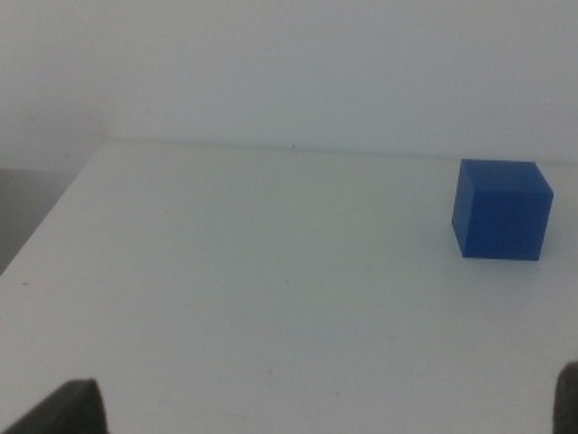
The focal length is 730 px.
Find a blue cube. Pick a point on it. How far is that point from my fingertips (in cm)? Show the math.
Where the fingertips would meet: at (345, 416), depth ≈ 11.9 cm
Blue cube: at (502, 198), depth ≈ 46.3 cm
Ahead = object depth − fingertip depth = 46.3 − 11.9 = 34.4 cm
Right of the fingertips ≈ 11.1 cm
Down from the fingertips ≈ -5.5 cm
Straight-line distance = √(ahead² + right² + down²) = √(34.4² + 11.1² + (-5.5)²) = 36.6 cm
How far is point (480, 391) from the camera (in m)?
0.38
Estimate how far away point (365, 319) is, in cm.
42.8
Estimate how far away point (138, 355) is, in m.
0.40
